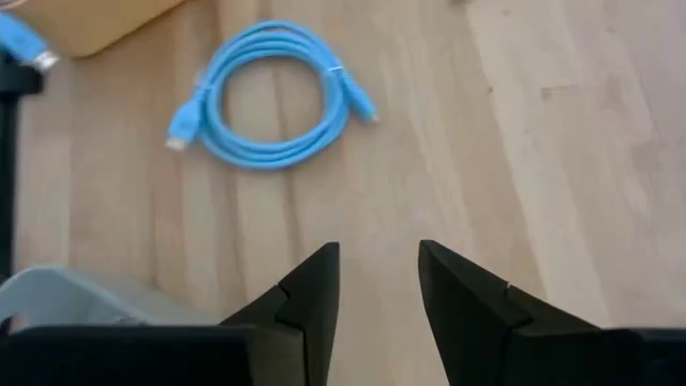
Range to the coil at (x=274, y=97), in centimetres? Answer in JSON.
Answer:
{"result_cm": 30.8}
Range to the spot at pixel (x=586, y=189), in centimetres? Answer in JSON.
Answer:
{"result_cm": 29.2}
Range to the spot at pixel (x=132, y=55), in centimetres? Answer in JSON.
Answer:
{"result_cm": 31.6}
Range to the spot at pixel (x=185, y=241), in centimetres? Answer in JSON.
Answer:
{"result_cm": 28.0}
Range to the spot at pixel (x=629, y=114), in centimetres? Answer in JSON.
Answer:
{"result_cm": 30.7}
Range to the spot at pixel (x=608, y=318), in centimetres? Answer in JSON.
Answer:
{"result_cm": 26.9}
